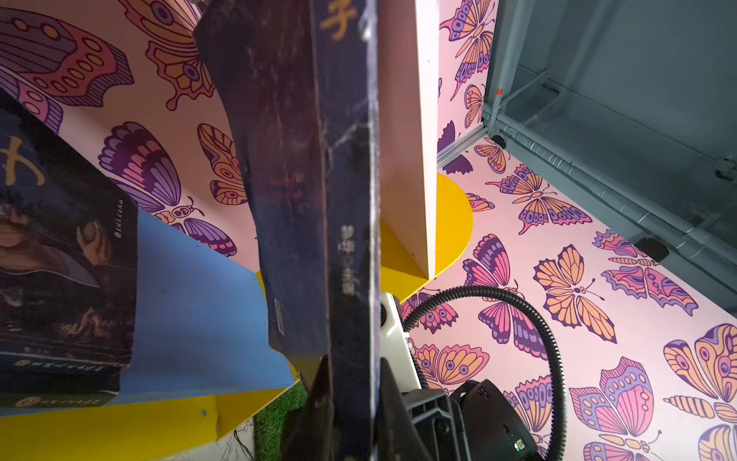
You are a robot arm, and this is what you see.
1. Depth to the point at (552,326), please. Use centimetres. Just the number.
63
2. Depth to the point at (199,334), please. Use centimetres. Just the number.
27
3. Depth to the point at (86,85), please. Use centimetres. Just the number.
35
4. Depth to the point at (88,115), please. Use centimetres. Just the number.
37
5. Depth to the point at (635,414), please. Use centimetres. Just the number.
53
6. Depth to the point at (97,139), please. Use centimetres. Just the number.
39
